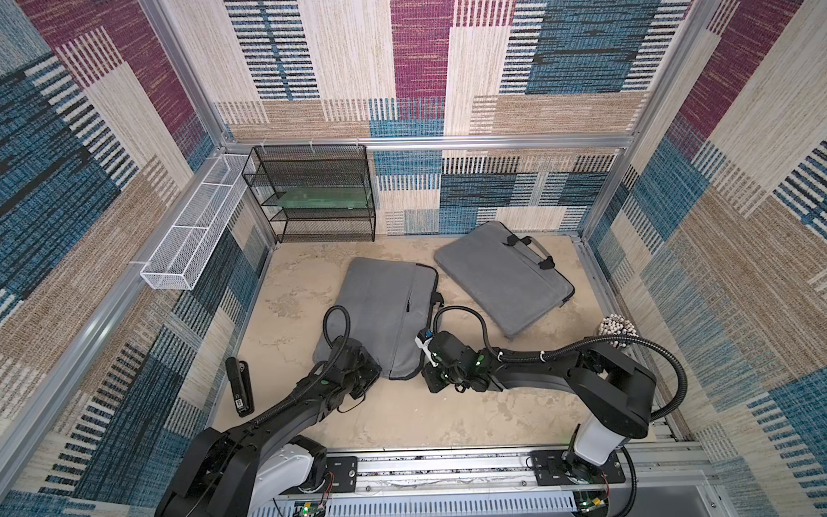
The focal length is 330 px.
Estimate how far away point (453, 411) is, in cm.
84.4
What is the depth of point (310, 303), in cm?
106.1
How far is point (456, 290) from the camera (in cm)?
107.6
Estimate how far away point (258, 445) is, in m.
0.453
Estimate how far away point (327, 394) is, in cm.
61.7
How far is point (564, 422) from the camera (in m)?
0.824
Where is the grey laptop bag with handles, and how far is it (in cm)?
(515, 287), 103.6 cm
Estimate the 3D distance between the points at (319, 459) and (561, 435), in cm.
57.2
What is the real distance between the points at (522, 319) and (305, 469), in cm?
68.2
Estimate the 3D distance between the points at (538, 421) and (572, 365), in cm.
41.2
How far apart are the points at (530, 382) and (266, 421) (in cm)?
43.8
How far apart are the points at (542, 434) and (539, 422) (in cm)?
2.7
